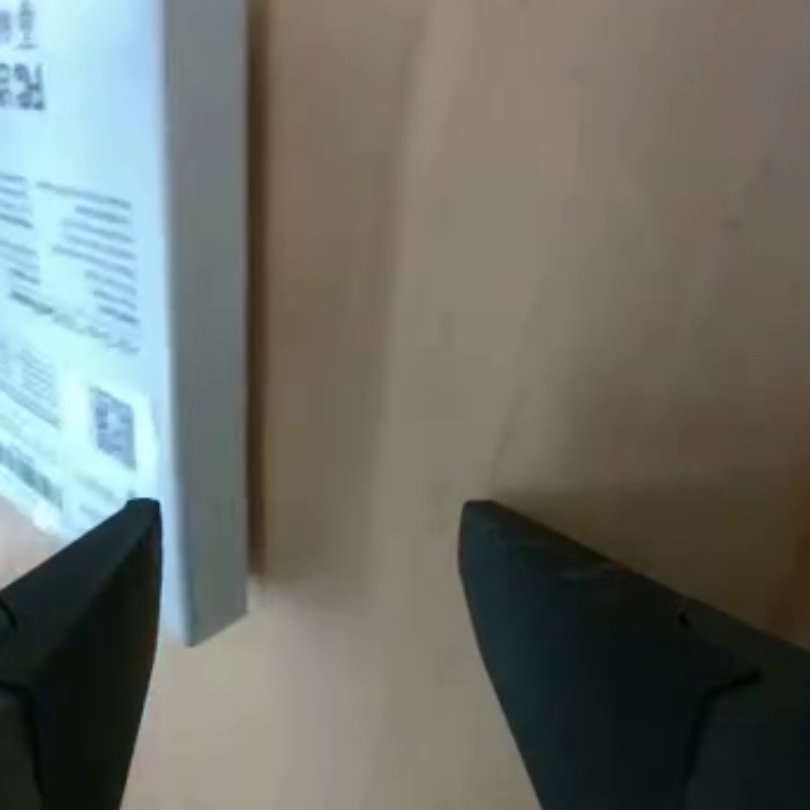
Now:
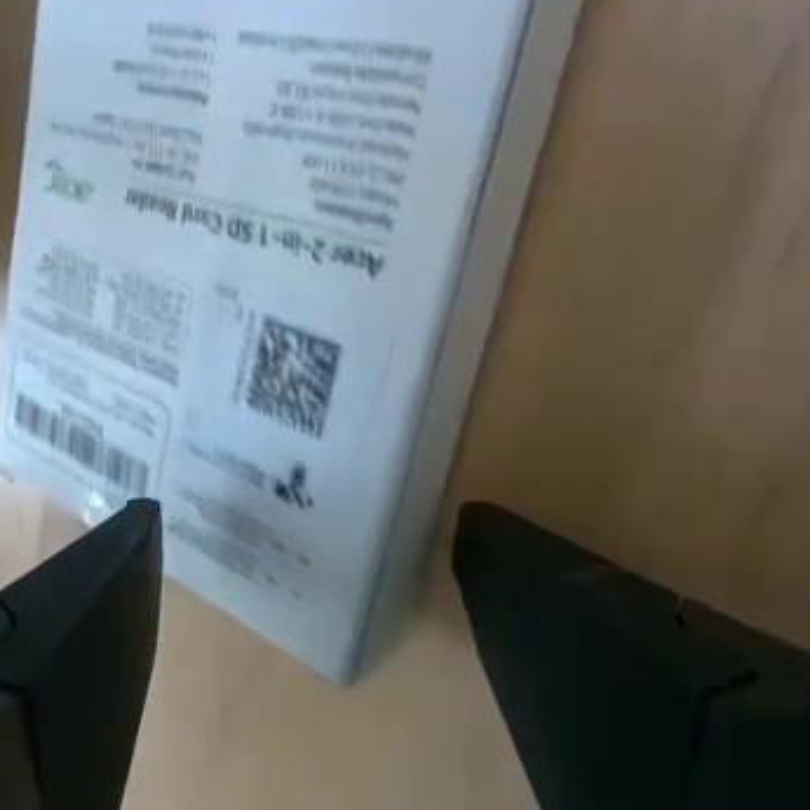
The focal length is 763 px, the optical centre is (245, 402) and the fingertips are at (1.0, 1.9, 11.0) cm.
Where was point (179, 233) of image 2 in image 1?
[40, 322]
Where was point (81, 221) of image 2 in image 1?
out of view
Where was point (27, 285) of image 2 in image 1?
out of view
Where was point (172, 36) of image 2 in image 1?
[5, 180]
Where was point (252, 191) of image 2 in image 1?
[67, 294]
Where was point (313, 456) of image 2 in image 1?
[135, 483]
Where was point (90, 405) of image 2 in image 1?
[24, 443]
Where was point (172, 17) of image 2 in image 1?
[2, 167]
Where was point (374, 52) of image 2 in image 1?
[103, 201]
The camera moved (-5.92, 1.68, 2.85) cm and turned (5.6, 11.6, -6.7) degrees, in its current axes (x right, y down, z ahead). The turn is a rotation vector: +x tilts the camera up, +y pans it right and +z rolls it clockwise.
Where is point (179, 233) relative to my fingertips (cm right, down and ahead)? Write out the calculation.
Match in image 1: (40, 322)
Lens distortion: small
Corrected for the turn = (40, 322) rotated by (-5.6, -11.6, 6.7) degrees = (-128, 359)
Shift in x = -128 - 179 = -307 px
Pixels from centre = -128 - 245 = -373 px
Depth = (focal length × move right - pixels from centre × move ahead) / shift = (763 × (-5.92) - (-373) × 2.85) / (-307) = (-4516.96 - (-1063.05)) / (-307) = -3453.91 / (-307) = 11.3 cm
Right of the camera = (x - centre x) × depth / focal length = (179 - 245) × 11.3 / 763 = -1.0 cm
Down from the camera = (y - centre y) × depth / focal length = (233 - 402) × 11.3 / 763 = -2.5 cm
Offset = (right, down, depth) - fingertips = (-1.0, -2.5, 11.3) - (1.0, 1.9, 11.0) = (-2.0, -4.4, 0.3) cm
Between the fingers? no
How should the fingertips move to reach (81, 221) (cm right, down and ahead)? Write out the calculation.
Match in image 1: out of view, so can't triangulate
Depth ≈ 12.4 cm
Right of the camera = (x - centre x) × depth / focal length = (81 - 245) × 12.4 / 763 = -2.7 cm
Down from the camera = (y - centre y) × depth / focal length = (221 - 402) × 12.4 / 763 = -2.9 cm
Offset = (right, down, depth) - fingertips = (-2.7, -2.9, 12.4) - (1.0, 1.9, 11.0) = (-3.7, -4.8, 1.4) cm
Between the fingers? no
